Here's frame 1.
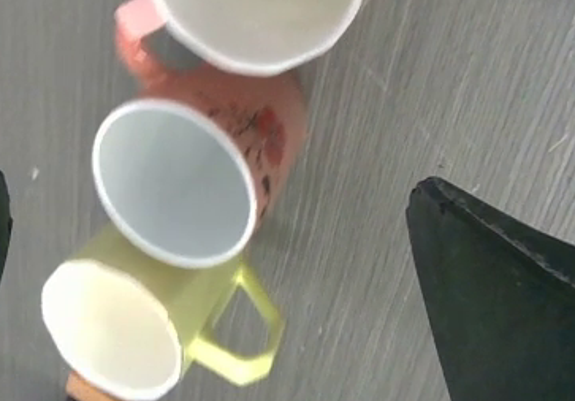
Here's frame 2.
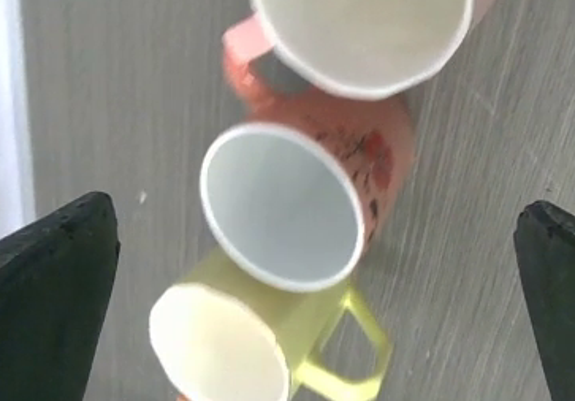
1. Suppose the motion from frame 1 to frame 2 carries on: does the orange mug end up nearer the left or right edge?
Right
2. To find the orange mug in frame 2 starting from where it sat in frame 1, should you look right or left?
Right
